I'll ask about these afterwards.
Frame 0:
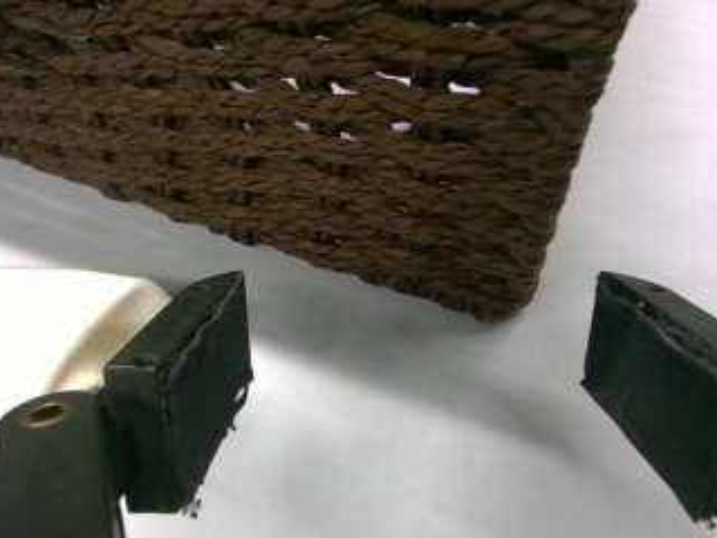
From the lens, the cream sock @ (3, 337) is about 10.9 cm away.
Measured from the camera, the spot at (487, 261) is 11.5 cm away.
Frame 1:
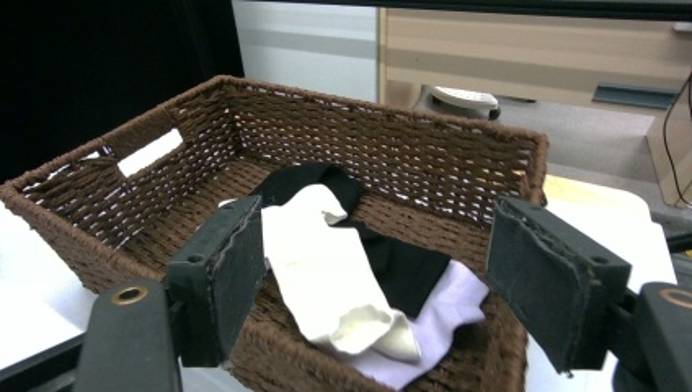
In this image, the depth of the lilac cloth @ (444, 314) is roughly 28.1 cm.
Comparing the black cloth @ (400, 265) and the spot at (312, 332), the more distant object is the black cloth @ (400, 265).
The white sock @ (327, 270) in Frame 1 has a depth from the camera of 30.1 cm.
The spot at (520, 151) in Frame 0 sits 8.8 cm from the camera.
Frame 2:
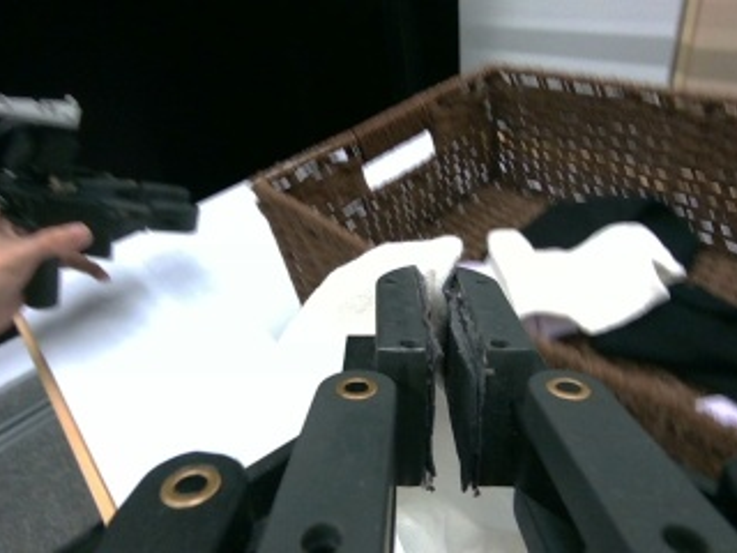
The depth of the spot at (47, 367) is 40.8 cm.
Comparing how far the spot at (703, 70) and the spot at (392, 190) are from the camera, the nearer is the spot at (392, 190).
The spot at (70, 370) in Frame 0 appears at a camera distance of 10.6 cm.
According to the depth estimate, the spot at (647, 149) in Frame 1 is 156.8 cm from the camera.
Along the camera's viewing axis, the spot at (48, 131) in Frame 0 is 15.9 cm out.
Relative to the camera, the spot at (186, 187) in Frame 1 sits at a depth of 43.8 cm.
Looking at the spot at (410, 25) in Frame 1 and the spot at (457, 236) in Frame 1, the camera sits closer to the spot at (457, 236) in Frame 1.
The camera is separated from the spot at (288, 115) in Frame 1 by 43.3 cm.
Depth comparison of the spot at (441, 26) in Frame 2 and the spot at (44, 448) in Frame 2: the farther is the spot at (441, 26) in Frame 2.
